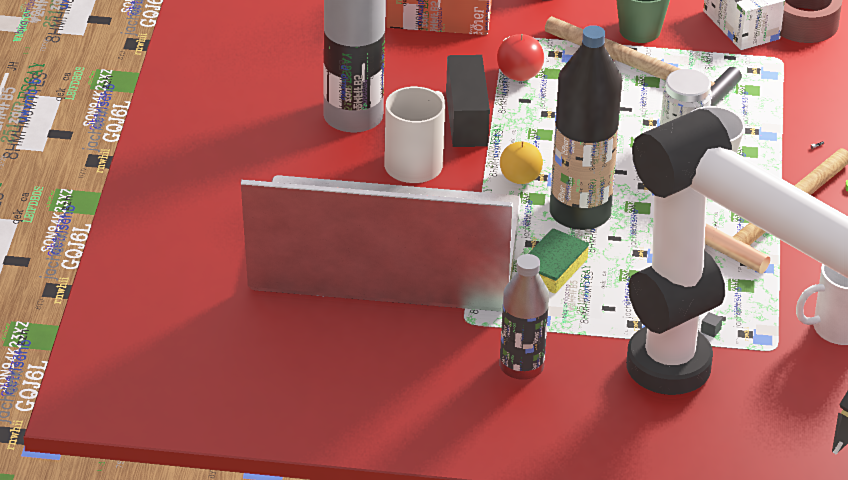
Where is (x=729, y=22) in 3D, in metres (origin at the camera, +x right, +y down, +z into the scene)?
(0.465, -0.331, 4.499)

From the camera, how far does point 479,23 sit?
176.82 inches

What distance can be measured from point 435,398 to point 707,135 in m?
0.516

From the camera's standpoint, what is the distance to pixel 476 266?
3.942 metres

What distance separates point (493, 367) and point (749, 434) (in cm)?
35.2

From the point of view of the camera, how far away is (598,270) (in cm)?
408.6

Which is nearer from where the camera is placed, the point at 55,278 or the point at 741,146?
the point at 741,146

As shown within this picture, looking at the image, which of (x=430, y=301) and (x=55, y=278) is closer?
(x=430, y=301)

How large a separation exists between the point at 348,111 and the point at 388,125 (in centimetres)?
11.9

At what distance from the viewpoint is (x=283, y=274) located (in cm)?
400.0

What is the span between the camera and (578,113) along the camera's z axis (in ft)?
13.203

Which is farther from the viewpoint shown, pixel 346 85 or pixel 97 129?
pixel 97 129

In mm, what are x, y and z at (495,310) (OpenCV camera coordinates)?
(97, 96, 4012)

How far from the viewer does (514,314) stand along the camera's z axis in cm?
384.5

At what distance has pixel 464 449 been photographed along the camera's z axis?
12.495 feet

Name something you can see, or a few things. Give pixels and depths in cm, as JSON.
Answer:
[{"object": "laptop", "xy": [379, 241], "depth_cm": 392.2}]

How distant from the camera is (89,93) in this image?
5.902 meters

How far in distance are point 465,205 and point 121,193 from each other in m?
0.595
